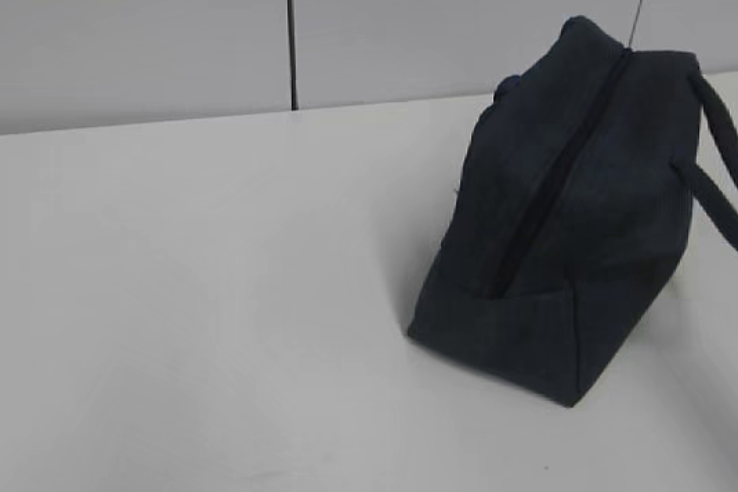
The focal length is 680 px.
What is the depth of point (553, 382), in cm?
41.2
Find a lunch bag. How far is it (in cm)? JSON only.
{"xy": [579, 230], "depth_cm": 35.4}
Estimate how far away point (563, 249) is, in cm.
36.3
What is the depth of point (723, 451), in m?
0.40
